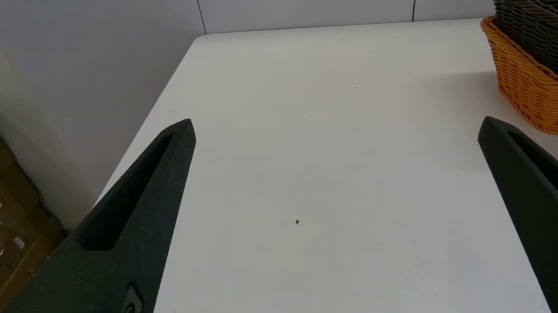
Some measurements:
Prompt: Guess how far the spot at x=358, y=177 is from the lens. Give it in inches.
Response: 15.8 inches

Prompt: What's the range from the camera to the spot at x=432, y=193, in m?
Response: 0.374 metres

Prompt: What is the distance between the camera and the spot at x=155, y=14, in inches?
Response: 27.4 inches

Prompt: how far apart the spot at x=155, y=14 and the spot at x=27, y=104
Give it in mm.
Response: 370 millimetres

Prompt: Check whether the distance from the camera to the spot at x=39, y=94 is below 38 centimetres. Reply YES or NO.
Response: NO

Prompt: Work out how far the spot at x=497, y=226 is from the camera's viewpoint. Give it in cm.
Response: 33.5 centimetres

